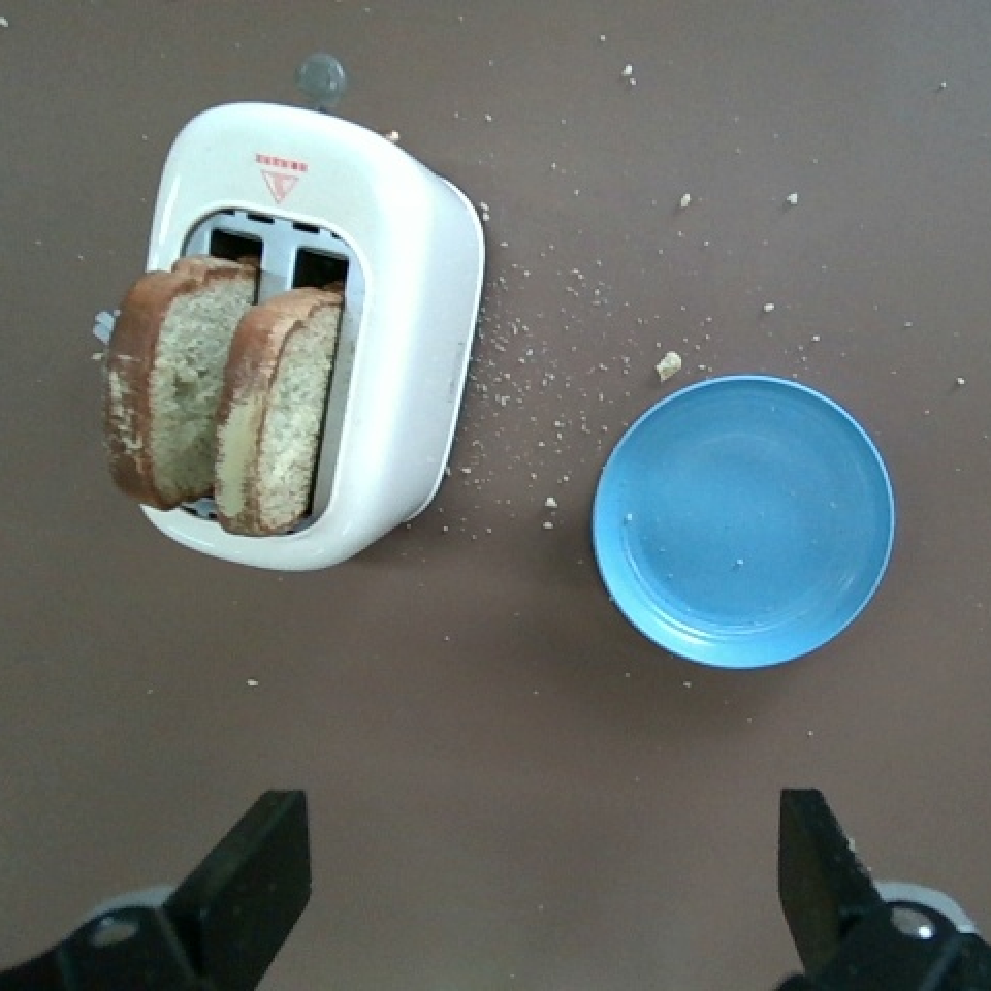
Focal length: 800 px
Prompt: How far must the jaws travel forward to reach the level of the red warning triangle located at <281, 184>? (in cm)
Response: 21.4 centimeters

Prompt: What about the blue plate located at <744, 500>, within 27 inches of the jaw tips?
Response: yes

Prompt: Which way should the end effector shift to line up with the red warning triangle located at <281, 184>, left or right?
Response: left

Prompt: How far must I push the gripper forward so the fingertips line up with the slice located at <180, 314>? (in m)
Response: 0.169 meters

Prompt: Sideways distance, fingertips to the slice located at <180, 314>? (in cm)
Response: left by 15.9 centimeters

